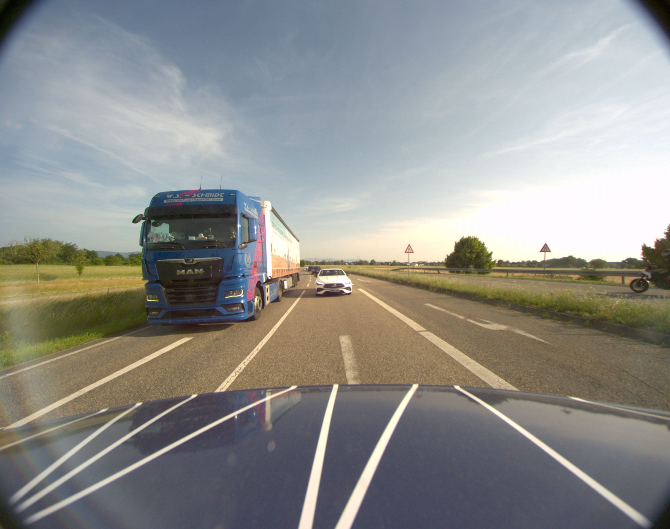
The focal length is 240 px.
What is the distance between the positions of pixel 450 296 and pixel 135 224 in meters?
11.7

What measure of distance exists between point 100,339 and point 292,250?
11.2 metres

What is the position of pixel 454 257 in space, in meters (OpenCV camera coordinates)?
(16.64, -1.35, 33.13)

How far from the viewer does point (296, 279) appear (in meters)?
18.9

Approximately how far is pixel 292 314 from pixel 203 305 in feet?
10.5

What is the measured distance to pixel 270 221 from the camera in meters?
8.76

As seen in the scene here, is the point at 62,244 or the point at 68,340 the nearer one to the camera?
the point at 68,340

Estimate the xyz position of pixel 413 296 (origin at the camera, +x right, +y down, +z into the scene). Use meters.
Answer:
(3.91, 1.48, 11.95)

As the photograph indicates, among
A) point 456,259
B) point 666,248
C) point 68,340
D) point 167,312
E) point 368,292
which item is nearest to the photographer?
point 167,312

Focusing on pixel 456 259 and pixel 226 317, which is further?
pixel 456 259

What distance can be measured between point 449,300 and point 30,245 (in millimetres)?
31998

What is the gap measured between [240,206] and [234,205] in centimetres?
16

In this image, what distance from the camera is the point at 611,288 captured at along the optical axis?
12113 millimetres

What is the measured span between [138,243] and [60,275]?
151 ft

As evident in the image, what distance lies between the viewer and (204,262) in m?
5.54

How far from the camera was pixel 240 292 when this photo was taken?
19.1 ft

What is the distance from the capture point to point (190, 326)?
5.28 m

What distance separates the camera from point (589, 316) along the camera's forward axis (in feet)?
18.4

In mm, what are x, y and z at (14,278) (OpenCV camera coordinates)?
(-41897, 1530, 30641)

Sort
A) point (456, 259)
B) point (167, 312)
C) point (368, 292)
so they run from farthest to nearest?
point (456, 259) → point (368, 292) → point (167, 312)

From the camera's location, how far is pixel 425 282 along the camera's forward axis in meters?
14.7

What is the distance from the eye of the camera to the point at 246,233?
598cm

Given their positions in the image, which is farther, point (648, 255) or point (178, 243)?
point (648, 255)
